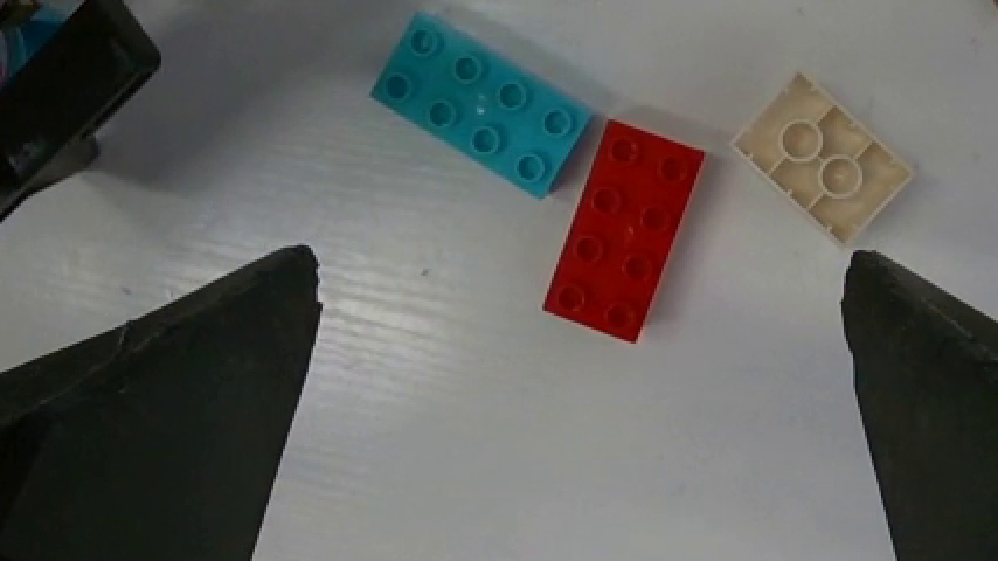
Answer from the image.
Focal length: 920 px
**Trimming the image from the top edge downward, which of the blue brick at (x=442, y=80) or the red studded plastic brick at (x=641, y=183) stays visible longer?**
the red studded plastic brick

**If detections are sorted by top-left-origin y in ascending order, which comes first, the red studded plastic brick at (x=641, y=183) or the blue brick at (x=442, y=80)?**
the blue brick

**In standard pixel coordinates, does the blue brick at (x=442, y=80) have a larger x-coordinate than the red studded plastic brick at (x=641, y=183)?**
no

**Suppose a robot labels objects in order along a horizontal pass, and the blue brick at (x=442, y=80) gets a later label than the red studded plastic brick at (x=641, y=183). Did it start at the right or left?**
right

